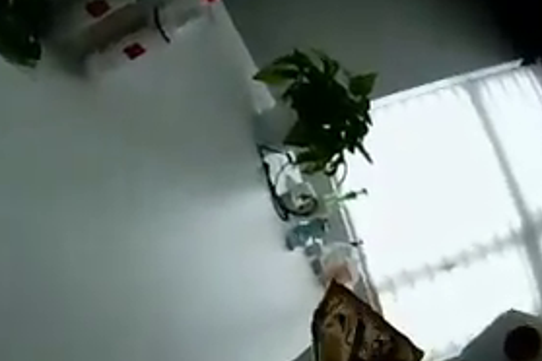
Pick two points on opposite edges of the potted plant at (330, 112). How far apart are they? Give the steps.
True size ≈ 32.8 cm
Endpoints: (305, 52), (348, 152)
Size in pixels = sqrt((348 - 305)^2 + (152 - 52)^2) = 109 px
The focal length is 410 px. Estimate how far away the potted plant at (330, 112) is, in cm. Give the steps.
Distance from the camera = focal length * true size / size in pixels = 410 * 32.8 / 109 = 123.4 cm
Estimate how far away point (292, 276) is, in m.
0.931
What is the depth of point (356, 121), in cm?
116.8
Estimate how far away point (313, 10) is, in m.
2.688
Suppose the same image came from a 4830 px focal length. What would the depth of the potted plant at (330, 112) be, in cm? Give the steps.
Distance from the camera = focal length * true size / size in pixels = 4830 * 32.8 / 109 = 1453.4 cm
